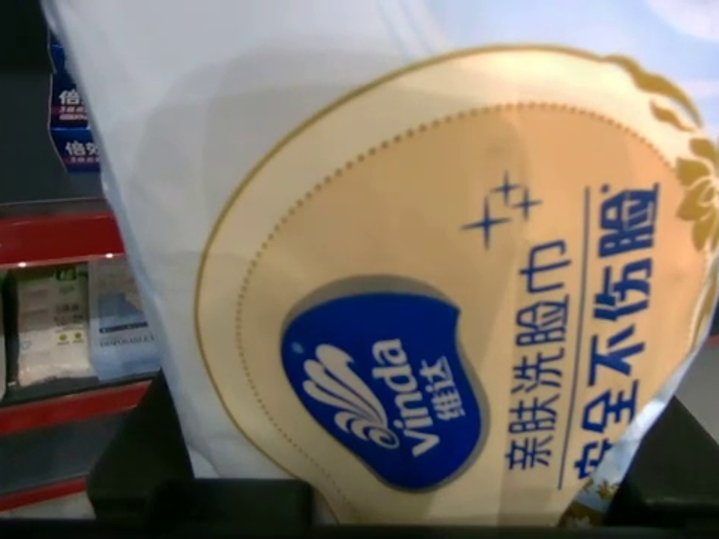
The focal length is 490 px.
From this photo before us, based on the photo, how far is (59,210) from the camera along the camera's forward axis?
34.1cm

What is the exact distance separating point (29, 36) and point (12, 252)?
20.6 centimetres

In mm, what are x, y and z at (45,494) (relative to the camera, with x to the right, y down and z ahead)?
(-589, 423, 887)

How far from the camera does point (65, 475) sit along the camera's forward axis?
36.77 inches

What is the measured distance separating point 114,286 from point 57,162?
37.5cm

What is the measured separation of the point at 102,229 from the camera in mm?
351

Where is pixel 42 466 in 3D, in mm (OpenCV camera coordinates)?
(-623, 387, 929)

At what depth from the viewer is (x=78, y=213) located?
1.128 feet

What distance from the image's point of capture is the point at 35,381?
64.3 centimetres

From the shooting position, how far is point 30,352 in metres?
0.66

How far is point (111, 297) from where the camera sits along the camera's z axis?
2.252ft

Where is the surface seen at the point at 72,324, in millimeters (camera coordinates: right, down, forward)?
(-412, 79, 682)

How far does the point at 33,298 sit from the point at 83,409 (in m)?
0.18

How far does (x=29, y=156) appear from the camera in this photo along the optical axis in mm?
355

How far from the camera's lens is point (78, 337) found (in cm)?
67.5
